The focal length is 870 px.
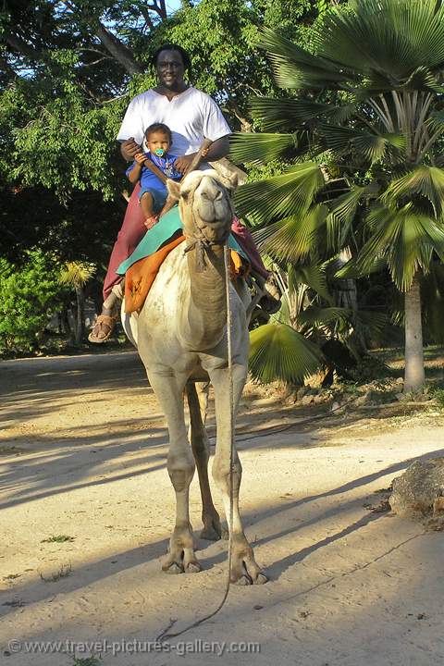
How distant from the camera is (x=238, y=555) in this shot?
512 cm

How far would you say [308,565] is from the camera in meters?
5.35

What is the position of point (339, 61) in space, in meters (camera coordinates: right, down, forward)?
(1.68, -3.86, 12.41)

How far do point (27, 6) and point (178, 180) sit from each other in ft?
43.6

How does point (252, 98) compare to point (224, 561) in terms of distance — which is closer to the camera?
point (224, 561)

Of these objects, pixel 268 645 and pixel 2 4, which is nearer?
pixel 268 645

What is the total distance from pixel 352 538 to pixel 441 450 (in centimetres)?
384

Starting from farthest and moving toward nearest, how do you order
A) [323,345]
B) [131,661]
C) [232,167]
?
[323,345], [232,167], [131,661]

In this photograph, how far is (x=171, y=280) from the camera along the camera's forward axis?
17.7 ft

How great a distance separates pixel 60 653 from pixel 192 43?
13031mm

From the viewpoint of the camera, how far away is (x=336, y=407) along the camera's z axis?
47.3 ft

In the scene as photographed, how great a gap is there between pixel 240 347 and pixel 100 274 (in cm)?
3702

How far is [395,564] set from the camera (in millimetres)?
5262

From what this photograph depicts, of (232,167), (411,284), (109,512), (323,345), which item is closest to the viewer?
(232,167)

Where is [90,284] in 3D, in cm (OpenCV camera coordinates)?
(-668, -246, 4422)

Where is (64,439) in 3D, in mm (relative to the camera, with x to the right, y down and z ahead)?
(-2445, 1657, 13531)

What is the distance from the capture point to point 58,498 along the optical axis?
784 cm

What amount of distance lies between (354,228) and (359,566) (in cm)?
955

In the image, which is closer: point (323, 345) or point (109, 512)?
point (109, 512)

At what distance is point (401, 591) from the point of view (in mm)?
4781

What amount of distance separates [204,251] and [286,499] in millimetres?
3284

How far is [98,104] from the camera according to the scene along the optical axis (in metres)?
17.6

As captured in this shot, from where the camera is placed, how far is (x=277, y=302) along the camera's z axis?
6.66m
